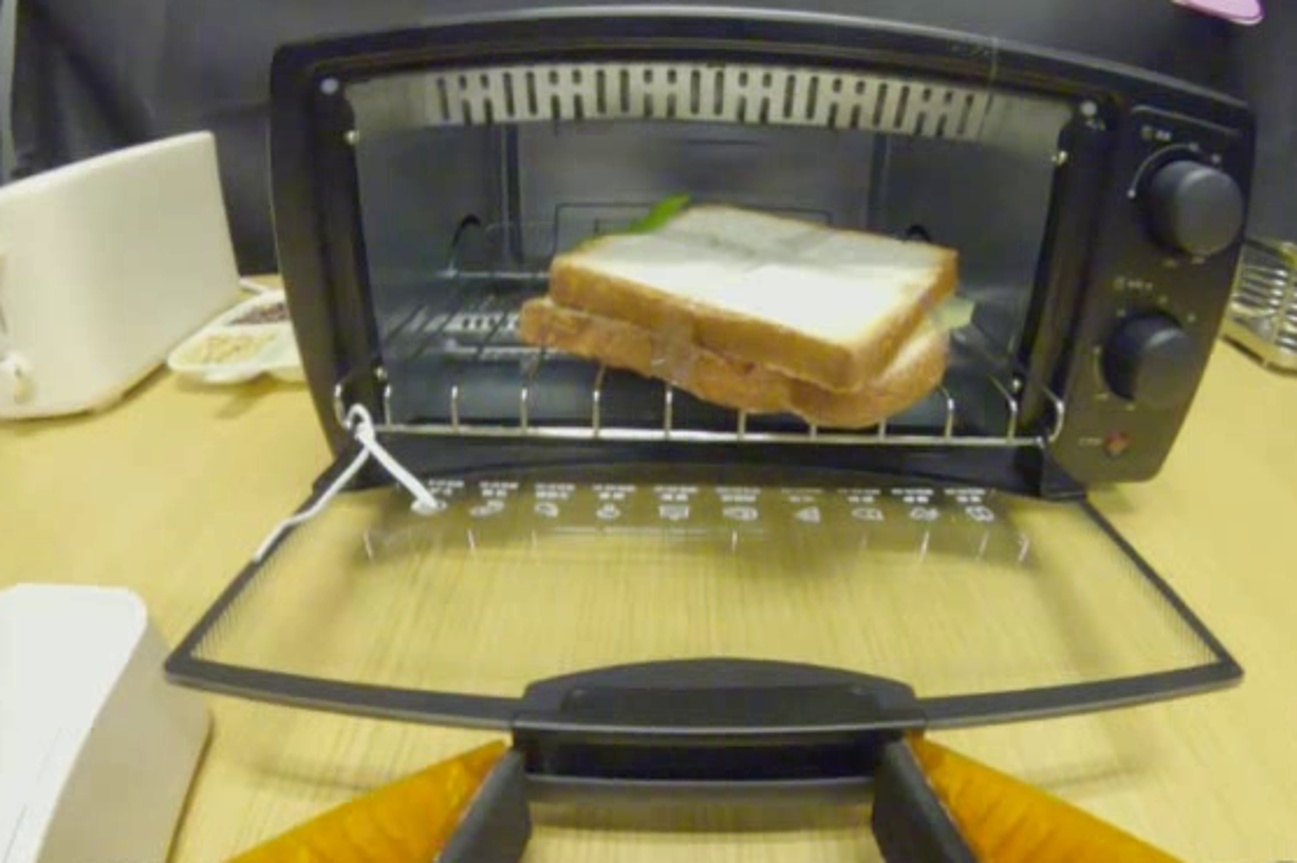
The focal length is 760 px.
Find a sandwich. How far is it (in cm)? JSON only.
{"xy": [754, 304], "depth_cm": 20.9}
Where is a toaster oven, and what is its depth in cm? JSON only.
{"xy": [682, 584], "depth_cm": 24.7}
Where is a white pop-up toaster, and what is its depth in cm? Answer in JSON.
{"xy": [92, 246], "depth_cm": 30.0}
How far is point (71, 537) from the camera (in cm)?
23.3
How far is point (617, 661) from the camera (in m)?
0.21
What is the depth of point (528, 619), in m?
0.22
